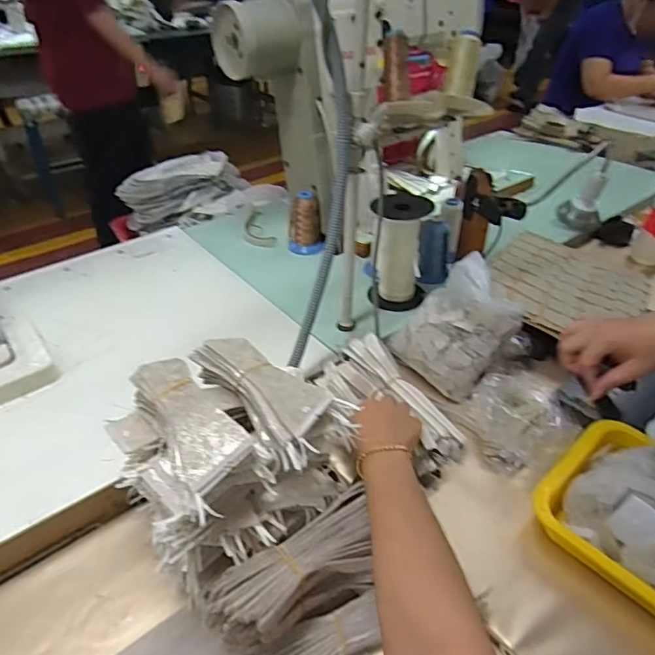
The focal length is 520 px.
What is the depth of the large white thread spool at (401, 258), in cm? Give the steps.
Edge pixels: (409, 192), (395, 311)
Actual span ≈ 19.4 cm
Span in the image = √((409 - 395)² + (311 - 192)²) = 120 px
Distance from the camera = focal length × actual span / span in the image = 520 × 19.4 / 120 = 84.1 cm
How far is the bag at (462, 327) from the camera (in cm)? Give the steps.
Edge pixels: (484, 259), (396, 358)
Actual span ≈ 18.7 cm
Span in the image = √((484 - 396)² + (358 - 259)²) = 132 px
Distance from the camera = focal length × actual span / span in the image = 520 × 18.7 / 132 = 73.7 cm
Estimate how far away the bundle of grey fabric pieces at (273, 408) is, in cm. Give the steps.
Edge pixels: (225, 338), (350, 478)
Actual span ≈ 18.8 cm
Span in the image = √((350 - 225)² + (478 - 338)²) = 188 px
Distance from the camera = focal length × actual span / span in the image = 520 × 18.8 / 188 = 52.0 cm
